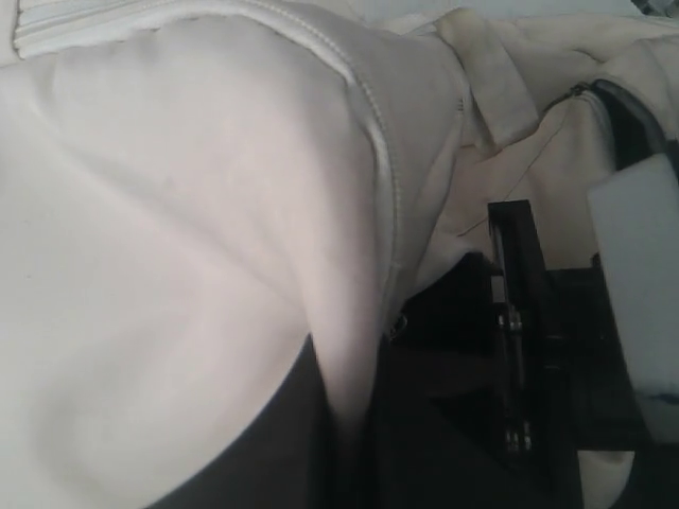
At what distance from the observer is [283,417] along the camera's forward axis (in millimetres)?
81

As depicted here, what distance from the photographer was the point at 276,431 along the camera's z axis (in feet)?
0.255

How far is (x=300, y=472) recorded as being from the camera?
67 millimetres

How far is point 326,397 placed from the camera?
87 mm

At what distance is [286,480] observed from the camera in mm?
65

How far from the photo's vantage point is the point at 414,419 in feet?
0.264

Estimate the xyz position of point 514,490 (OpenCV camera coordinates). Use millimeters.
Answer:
(21, 31, 62)

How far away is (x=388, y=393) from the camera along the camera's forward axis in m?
0.087

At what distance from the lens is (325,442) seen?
2.98 inches

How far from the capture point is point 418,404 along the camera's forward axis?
0.278 feet
